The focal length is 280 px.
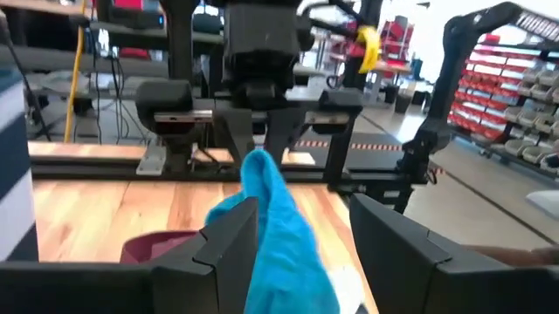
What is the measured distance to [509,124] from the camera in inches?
115.20

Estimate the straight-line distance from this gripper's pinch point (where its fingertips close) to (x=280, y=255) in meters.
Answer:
0.069

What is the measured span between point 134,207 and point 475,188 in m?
2.640

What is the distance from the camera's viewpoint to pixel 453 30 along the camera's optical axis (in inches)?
23.33

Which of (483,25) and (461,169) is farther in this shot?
(461,169)

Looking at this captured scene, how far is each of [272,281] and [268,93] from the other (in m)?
0.146

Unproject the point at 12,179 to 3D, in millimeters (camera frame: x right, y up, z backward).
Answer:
(-258, -19, -268)

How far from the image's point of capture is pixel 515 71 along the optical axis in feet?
9.406

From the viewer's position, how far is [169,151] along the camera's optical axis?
2.007ft

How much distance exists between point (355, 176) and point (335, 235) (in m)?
0.225

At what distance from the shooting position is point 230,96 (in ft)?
0.775

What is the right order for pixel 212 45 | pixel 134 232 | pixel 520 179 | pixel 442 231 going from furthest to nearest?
pixel 520 179 > pixel 442 231 > pixel 212 45 > pixel 134 232

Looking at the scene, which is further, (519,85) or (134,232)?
(519,85)

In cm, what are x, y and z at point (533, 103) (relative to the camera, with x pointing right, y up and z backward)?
(244.7, 54.7, -272.4)

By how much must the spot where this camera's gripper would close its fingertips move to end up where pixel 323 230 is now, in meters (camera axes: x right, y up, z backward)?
(0.069, -0.116, -0.428)

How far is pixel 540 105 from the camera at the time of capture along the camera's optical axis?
266.4cm

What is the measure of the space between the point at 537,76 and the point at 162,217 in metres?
3.496

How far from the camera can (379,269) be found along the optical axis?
85mm

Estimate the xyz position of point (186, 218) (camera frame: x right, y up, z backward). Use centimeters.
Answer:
(-17.3, -10.7, -51.3)

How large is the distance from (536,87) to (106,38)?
11.407 ft

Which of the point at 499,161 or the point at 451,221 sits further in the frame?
the point at 499,161

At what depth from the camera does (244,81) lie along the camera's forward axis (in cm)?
23.8

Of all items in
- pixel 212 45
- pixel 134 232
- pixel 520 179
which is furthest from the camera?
pixel 520 179

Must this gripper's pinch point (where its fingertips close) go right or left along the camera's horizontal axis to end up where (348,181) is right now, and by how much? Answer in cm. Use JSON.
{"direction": "right", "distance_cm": 15.3}

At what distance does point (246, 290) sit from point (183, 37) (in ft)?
1.749

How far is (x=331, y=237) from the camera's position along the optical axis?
521 millimetres

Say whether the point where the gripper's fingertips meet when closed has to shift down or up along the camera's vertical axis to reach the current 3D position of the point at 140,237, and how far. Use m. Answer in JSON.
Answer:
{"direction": "down", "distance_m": 0.086}
